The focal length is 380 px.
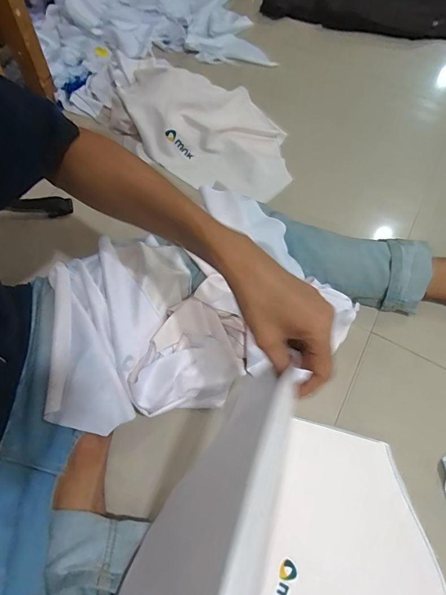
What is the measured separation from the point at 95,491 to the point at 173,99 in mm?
644

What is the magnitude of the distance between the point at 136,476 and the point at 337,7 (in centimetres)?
105.0

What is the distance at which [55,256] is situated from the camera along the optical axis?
63.2 cm

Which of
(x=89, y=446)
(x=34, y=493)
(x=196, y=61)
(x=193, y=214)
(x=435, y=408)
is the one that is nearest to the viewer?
(x=193, y=214)

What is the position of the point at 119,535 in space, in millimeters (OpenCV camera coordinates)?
(-118, 272, 429)

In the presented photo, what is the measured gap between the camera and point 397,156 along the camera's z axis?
43.01 inches

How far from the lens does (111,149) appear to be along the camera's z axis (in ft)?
1.161

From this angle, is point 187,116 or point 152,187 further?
point 187,116

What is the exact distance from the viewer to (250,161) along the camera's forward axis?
2.365ft

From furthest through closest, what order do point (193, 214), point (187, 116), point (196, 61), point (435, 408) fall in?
1. point (196, 61)
2. point (187, 116)
3. point (435, 408)
4. point (193, 214)

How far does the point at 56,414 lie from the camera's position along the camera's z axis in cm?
42.0

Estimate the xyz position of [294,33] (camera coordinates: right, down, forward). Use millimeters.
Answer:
(182, -670, 952)

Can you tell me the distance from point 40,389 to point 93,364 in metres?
0.064

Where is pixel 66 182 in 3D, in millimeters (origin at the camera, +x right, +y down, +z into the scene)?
(-164, -120, 394)

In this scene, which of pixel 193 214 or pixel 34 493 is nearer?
pixel 193 214

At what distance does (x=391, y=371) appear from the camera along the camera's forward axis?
1.877 ft

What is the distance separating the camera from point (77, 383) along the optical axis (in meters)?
0.437

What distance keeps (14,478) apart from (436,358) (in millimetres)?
589

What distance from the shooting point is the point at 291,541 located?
46.4 cm

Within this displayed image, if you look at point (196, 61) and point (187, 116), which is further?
point (196, 61)

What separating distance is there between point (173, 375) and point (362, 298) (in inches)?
12.77

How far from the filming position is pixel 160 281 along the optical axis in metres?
0.489

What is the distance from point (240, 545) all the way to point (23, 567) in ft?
0.700
